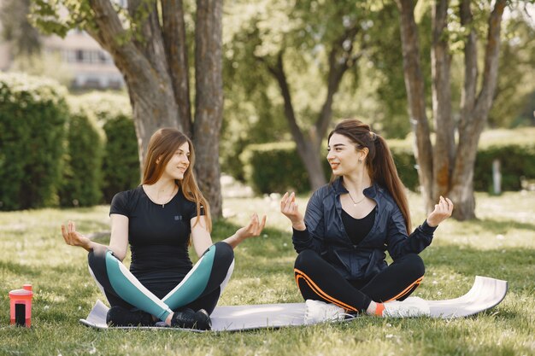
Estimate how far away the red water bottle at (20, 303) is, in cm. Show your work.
Edge pixels: (25, 284), (25, 326)
True span ≈ 28.3 cm
Span in pixels = 326 - 284 = 42 px
Focal length ≈ 640 px
Depth = focal length · true span / span in pixels = 640 · 28.3 / 42 = 431.2 cm
